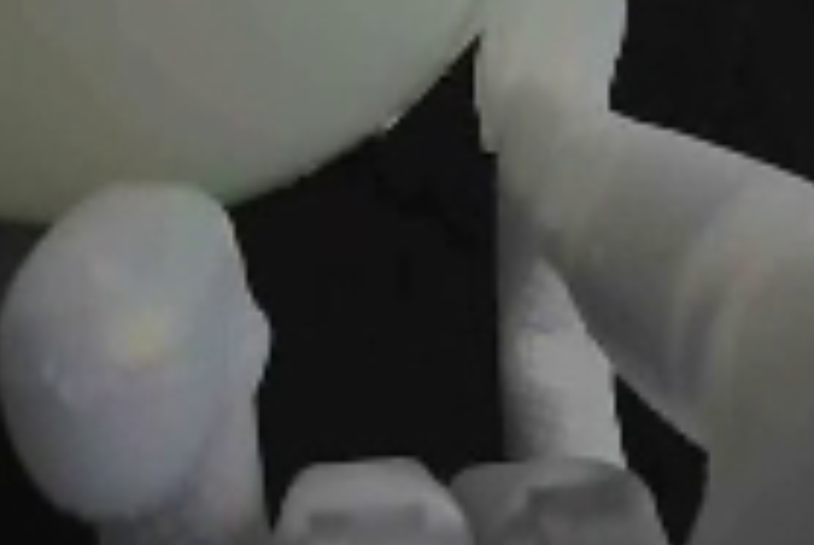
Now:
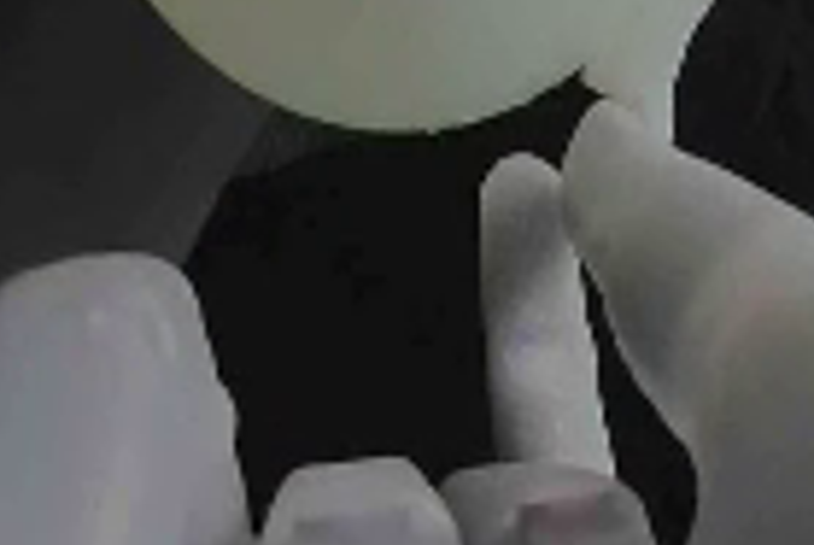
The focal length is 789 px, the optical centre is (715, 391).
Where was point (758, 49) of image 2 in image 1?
[717, 20]
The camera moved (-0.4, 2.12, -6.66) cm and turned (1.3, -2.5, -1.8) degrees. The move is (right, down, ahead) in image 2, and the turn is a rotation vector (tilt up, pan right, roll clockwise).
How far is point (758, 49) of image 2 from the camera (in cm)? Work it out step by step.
In image 1: (717, 20)
Lens distortion: too large to triangulate
Depth ≈ 86.5 cm
